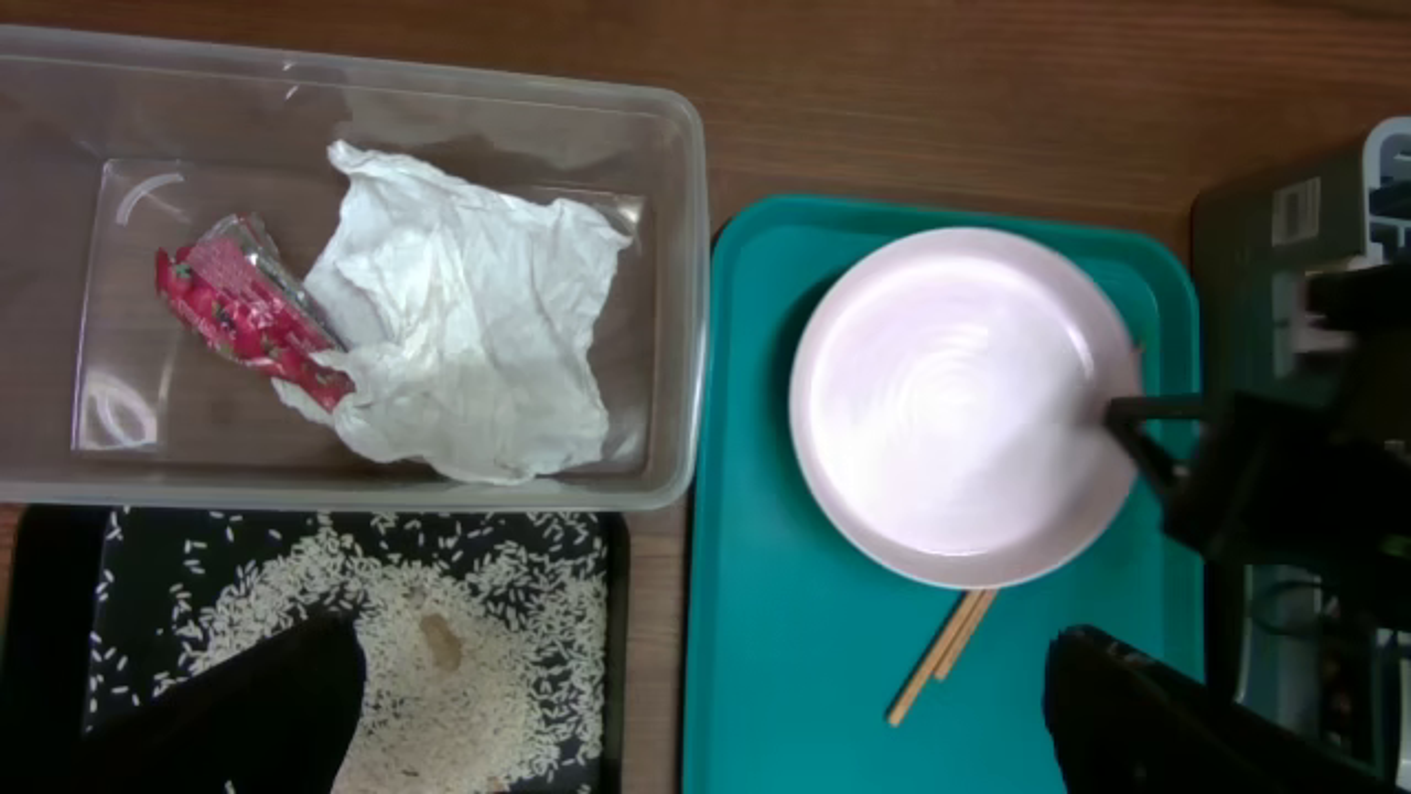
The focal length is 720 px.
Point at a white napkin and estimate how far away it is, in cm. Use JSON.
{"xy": [457, 279], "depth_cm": 37.3}
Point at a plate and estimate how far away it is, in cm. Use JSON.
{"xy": [966, 356], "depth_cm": 41.2}
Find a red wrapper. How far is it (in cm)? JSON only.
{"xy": [232, 294], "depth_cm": 34.3}
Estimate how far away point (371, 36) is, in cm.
40.2
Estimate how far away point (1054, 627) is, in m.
0.42
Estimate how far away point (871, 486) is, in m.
0.40
